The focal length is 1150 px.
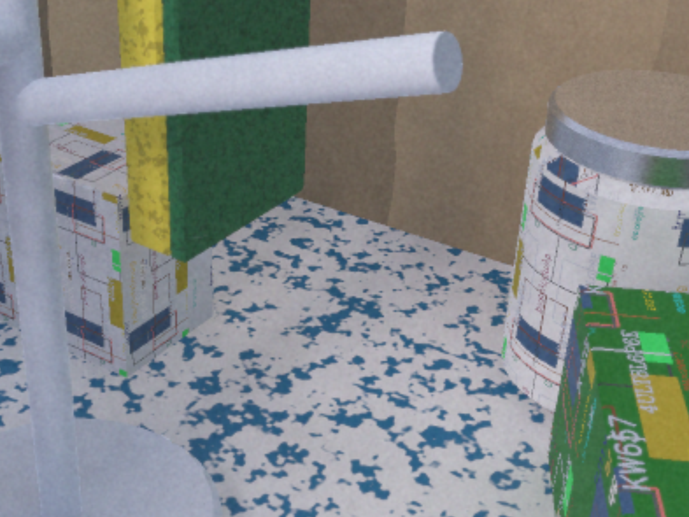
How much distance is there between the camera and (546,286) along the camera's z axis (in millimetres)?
442

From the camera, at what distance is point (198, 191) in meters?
0.356

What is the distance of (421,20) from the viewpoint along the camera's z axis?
54.2 cm

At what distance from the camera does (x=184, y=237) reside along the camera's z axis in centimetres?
35.8

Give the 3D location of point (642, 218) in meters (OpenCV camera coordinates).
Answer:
(0.104, -0.014, 0.407)

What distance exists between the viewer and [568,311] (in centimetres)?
43.7

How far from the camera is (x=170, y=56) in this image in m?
0.328

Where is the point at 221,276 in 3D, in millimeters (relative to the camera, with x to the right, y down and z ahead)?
(-59, 8, 549)

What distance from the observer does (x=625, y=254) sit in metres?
0.416

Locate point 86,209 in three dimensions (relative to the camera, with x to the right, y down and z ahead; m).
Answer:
(-0.100, -0.019, 0.442)

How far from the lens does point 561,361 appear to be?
1.470 ft

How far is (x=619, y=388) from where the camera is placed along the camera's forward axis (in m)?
0.355
